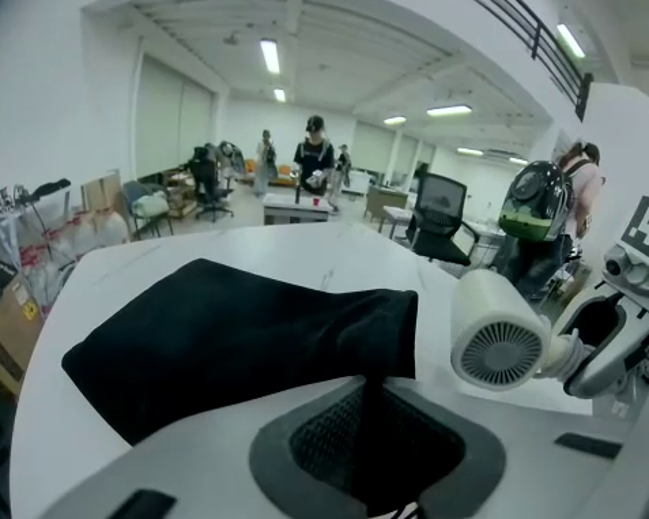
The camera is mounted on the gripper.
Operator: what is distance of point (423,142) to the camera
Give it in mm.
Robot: That's 4929 millimetres.
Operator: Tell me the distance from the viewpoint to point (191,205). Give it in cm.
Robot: Depth: 368.3 centimetres.
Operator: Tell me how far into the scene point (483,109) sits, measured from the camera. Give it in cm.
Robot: Looks like 275.6 centimetres.
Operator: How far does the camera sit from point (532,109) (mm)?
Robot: Around 1846 millimetres.
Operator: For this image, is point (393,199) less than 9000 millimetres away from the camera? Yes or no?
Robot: yes
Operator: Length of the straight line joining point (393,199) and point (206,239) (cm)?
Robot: Just about 446.9 centimetres.
